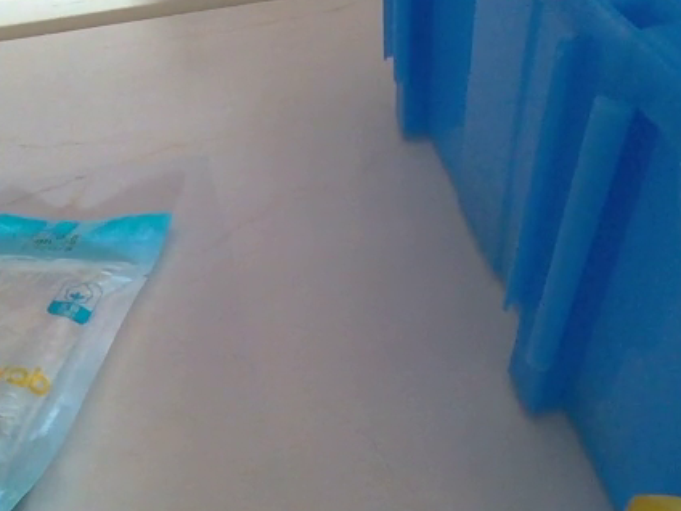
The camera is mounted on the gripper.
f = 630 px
Please tell me the depth of point (305, 137) as seen from the camera. Answer in centimeters. Digits only.
28.3

Point (410, 450) or point (659, 158), which one's closer?
point (659, 158)

I'd like the distance from the camera to point (604, 26). Answer in centimeters. Digits only.
11.1

